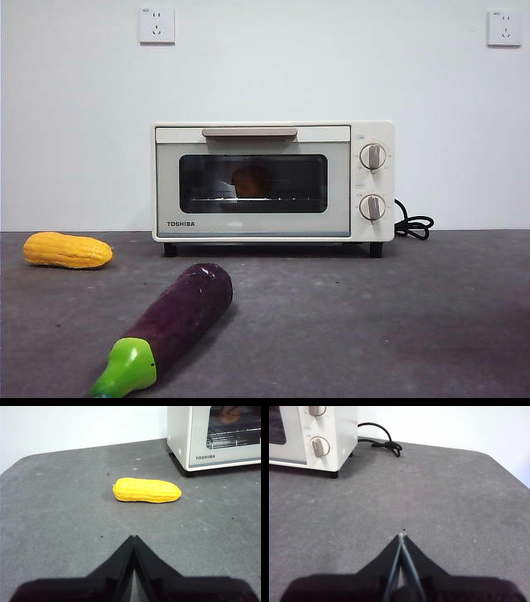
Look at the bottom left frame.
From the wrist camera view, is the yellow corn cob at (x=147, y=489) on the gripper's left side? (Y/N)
N
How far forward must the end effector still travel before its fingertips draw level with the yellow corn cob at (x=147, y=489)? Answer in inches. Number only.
9
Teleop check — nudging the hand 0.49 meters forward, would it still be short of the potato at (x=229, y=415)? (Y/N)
N
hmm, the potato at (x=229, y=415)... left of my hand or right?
right
